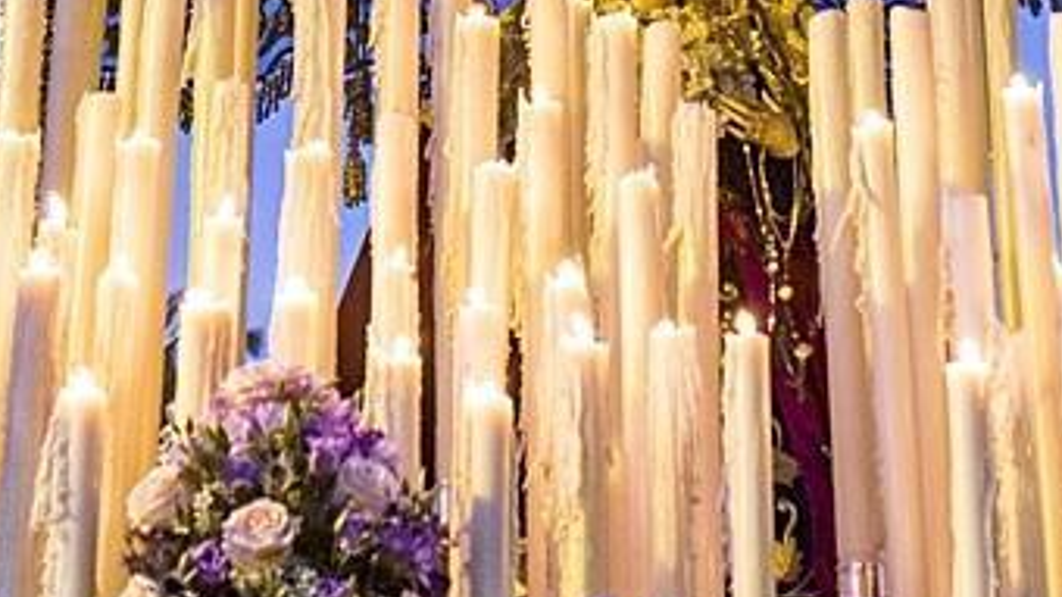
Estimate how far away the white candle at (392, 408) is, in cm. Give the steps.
Edge pixels: (403, 336), (403, 475)
Real size ≈ 24.1 cm
Apparent size = 475 − 336 = 139 px
Focal length ≈ 2530 px
Distance from the camera = focal length × real size / apparent size = 2530 × 24.1 / 139 = 438.7 cm
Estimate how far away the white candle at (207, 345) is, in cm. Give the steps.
Edge pixels: (207, 288), (199, 416)
Real size ≈ 22.0 cm
Apparent size = √((207 − 199)² + (416 − 288)²) = 128 px
Distance from the camera = focal length × real size / apparent size = 2530 × 22.0 / 128 = 434.8 cm
